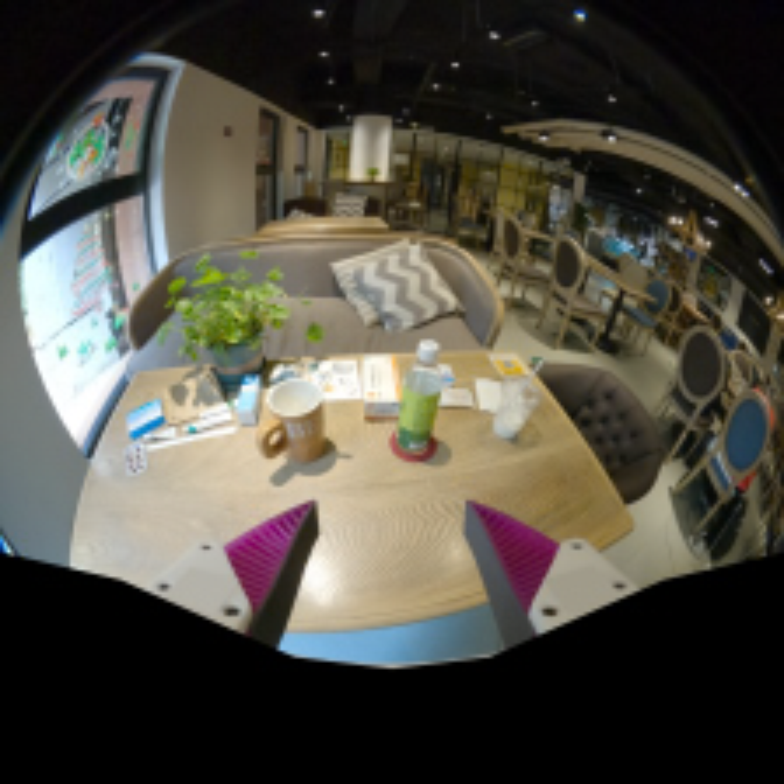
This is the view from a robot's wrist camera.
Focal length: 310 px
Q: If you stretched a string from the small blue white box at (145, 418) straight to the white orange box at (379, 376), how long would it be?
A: 555 mm.
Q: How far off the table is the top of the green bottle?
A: 220 mm.
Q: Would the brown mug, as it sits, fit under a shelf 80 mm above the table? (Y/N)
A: N.
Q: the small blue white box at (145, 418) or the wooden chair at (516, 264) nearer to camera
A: The small blue white box.
